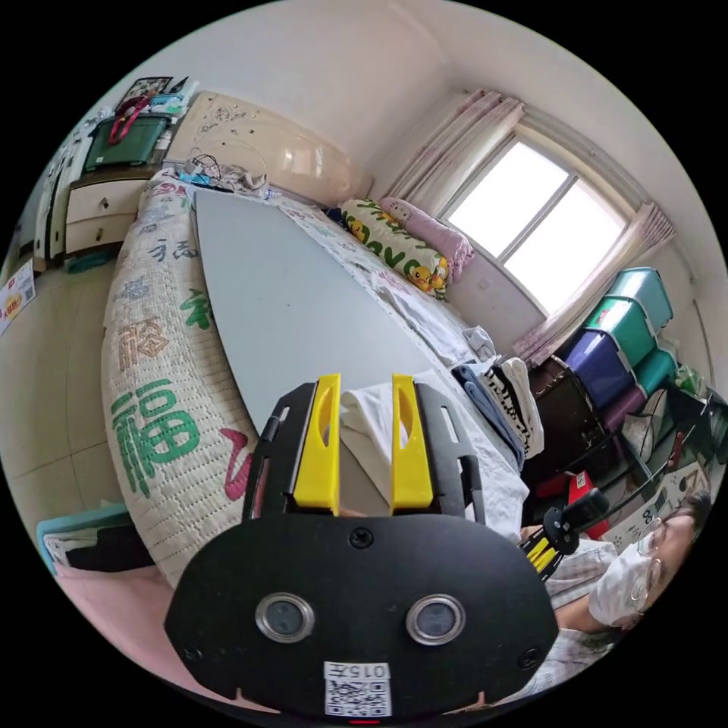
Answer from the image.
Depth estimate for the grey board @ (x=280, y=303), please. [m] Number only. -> 0.398
